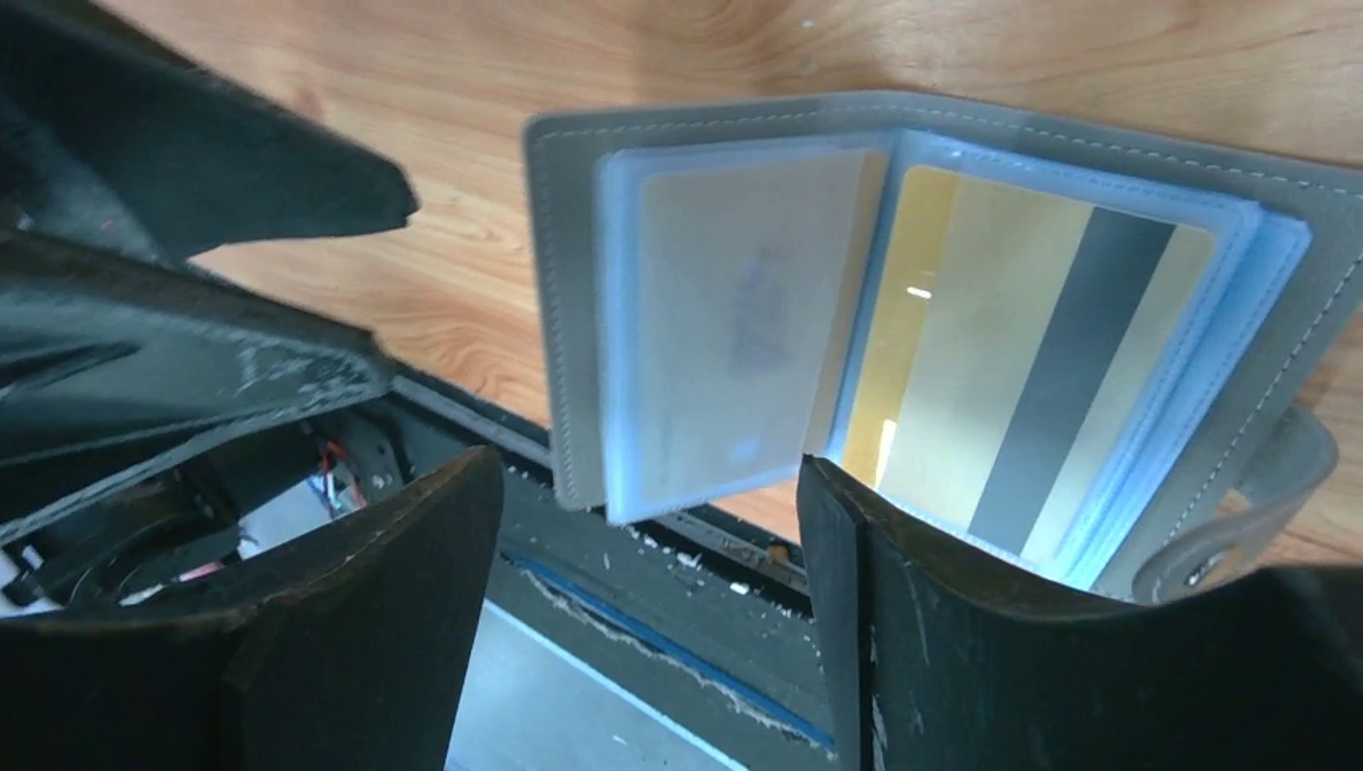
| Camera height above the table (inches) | 6 |
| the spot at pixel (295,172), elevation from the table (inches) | 3 |
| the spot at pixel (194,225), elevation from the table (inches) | 4 |
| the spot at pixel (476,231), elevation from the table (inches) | 0 |
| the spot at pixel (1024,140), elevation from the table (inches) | 0 |
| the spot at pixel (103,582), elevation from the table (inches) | 5 |
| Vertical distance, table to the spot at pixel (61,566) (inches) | 5 |
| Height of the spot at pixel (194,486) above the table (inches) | 3 |
